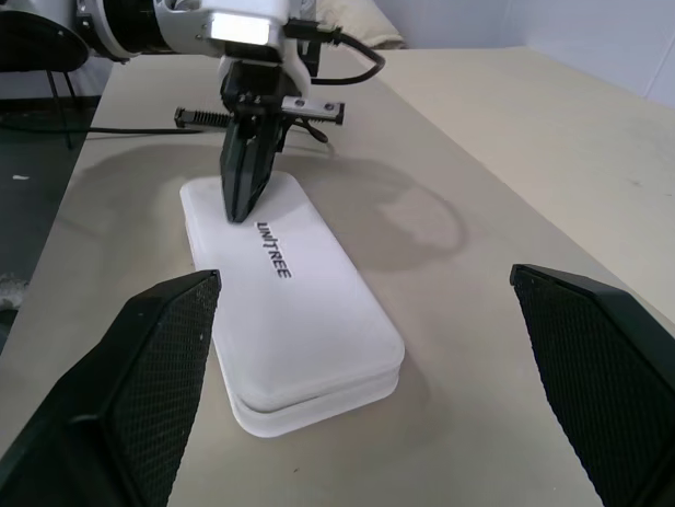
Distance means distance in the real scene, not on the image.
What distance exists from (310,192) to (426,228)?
0.305 feet

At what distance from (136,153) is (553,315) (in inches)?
13.07

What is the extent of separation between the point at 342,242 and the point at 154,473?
224mm

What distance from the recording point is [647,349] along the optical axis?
0.064 meters

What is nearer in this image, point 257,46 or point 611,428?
point 611,428

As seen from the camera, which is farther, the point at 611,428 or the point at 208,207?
the point at 208,207

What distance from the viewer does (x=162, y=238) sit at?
0.256 metres

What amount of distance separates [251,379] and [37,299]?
12.8cm

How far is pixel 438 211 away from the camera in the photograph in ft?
1.069

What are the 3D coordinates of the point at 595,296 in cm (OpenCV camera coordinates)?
(4.5, 0.7, 7.5)

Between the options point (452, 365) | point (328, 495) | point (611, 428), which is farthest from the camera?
point (452, 365)

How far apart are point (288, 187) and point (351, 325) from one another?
4.85 inches

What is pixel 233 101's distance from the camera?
0.256 metres

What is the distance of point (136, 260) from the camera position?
244 mm

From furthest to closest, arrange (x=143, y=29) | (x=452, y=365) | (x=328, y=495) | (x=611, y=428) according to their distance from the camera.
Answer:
(x=143, y=29) > (x=452, y=365) > (x=328, y=495) > (x=611, y=428)

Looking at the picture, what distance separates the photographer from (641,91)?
0.623 meters

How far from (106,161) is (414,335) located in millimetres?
261

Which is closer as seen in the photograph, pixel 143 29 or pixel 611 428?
pixel 611 428

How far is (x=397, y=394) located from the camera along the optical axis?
0.196 metres

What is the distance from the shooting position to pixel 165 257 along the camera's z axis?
0.245 m

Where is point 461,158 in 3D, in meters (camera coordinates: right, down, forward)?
(0.114, -0.088, 0.397)

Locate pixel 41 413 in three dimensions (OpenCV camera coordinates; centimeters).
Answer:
(-3.9, 2.1, 5.6)

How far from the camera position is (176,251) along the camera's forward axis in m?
0.249
